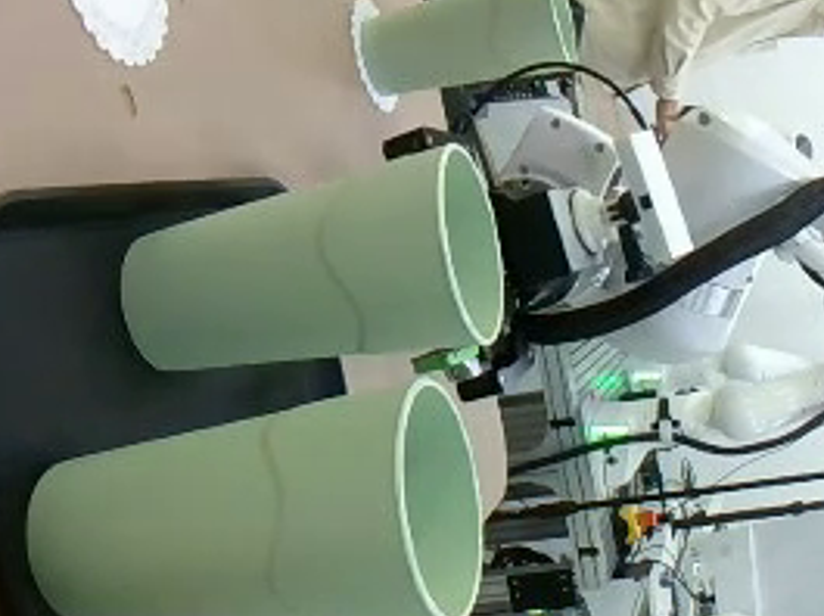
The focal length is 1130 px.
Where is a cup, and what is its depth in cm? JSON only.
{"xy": [331, 511], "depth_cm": 35.1}
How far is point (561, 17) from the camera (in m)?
0.816
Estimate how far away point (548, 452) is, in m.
2.373
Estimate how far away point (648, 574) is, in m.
2.627
